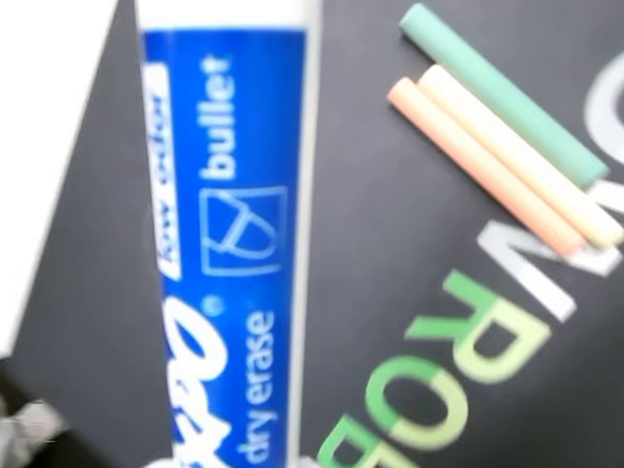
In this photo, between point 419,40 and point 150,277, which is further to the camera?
point 150,277

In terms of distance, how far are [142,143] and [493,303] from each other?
0.531ft

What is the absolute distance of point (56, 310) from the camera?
0.857 feet

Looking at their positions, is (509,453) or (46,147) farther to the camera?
(46,147)

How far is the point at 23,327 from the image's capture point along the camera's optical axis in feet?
0.89

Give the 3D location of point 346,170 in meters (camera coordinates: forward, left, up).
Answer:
(0.197, -0.013, 0.025)

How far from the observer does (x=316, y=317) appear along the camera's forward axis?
21.5 cm

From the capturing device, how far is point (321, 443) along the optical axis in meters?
0.23

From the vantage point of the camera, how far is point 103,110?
0.734ft

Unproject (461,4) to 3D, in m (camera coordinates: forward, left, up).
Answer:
(0.173, -0.049, 0.075)

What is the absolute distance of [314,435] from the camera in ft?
0.75

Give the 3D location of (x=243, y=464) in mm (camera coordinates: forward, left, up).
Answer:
(72, 10, -34)

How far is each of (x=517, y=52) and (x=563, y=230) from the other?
2.35 inches

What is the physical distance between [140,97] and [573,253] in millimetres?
181

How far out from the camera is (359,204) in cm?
19.9

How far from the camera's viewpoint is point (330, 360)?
0.22 metres

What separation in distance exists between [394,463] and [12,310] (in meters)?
0.22

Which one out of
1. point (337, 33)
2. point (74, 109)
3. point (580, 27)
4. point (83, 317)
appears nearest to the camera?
point (580, 27)

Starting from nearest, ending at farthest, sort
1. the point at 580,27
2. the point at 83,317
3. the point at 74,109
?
the point at 580,27
the point at 74,109
the point at 83,317

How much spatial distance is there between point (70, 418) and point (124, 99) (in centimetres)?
18.9

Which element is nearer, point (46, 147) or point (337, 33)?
point (337, 33)

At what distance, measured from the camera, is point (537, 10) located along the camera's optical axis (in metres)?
0.17

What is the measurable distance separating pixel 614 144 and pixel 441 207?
2.16 inches
